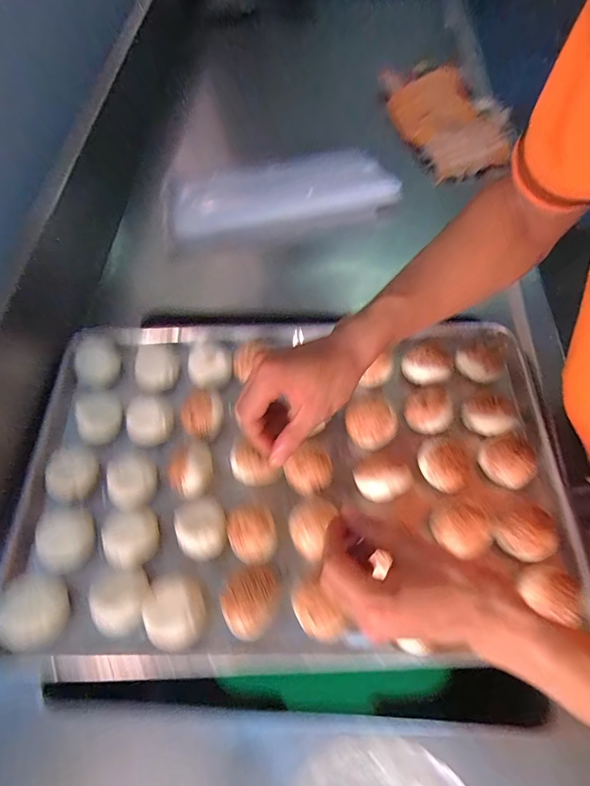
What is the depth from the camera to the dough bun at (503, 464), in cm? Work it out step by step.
Edge pixels: (477, 460), (537, 460)
Real size parallel to the image plane ~ 6.8 cm
Apparent size = 537 - 477 = 60 px
Focal length ~ 400 px
Distance from the camera = focal length * real size / apparent size = 400 * 6.8 / 60 = 45.3 cm
